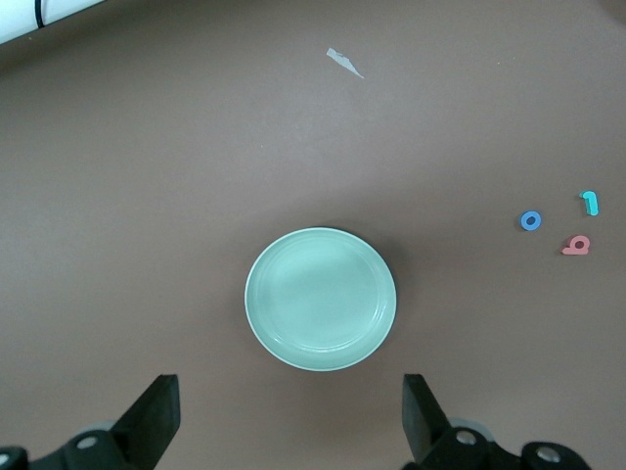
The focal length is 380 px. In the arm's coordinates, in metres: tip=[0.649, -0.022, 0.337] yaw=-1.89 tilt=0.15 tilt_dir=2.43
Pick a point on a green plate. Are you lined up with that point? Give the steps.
Green plate: pixel (320, 289)
Where the gripper would land: (322, 230)
Gap right in the picture: about -0.005 m
Gap up in the picture: about -0.082 m
Picture right, in the arm's axes = (cos(yaw), sin(yaw)) = (cos(-1.89), sin(-1.89)) = (-0.314, -0.949)
Picture up, in the arm's axes = (-sin(yaw), cos(yaw)) = (0.949, -0.314)
Move = gap right * picture right + gap up * picture up = -0.005 * (-0.314, -0.949) + (-0.082) * (0.949, -0.314) = (-0.076, 0.030) m
Goal = tip + move = (0.649, -0.022) + (-0.076, 0.030) = (0.573, 0.008) m
Distance to move = sqrt((-0.076)^2 + 0.030^2) = 0.082 m
Lined up (within 0.02 m)? 0.082 >= 0.02, so no
